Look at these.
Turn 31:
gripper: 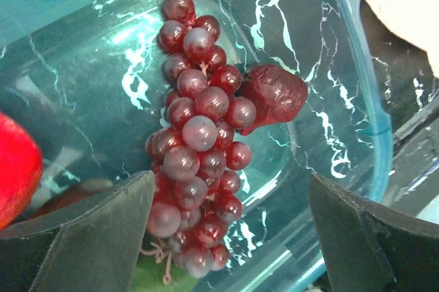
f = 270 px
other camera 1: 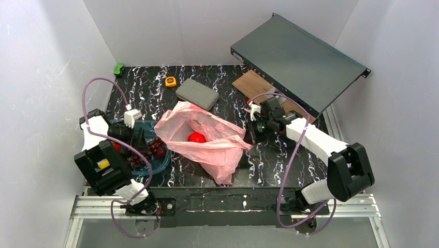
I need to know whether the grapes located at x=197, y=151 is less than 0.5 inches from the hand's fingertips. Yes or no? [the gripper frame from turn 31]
no
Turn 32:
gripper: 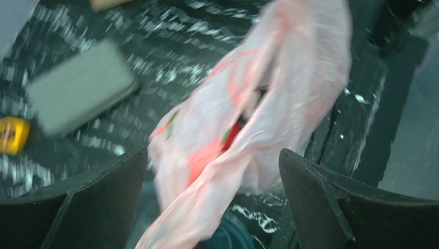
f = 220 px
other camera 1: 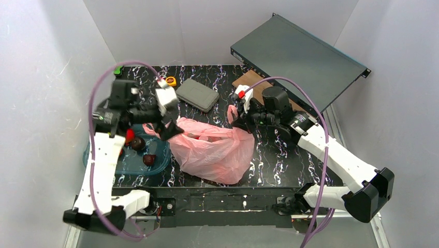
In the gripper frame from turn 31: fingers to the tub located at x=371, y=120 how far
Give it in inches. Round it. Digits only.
4
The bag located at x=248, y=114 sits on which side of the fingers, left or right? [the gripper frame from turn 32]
right
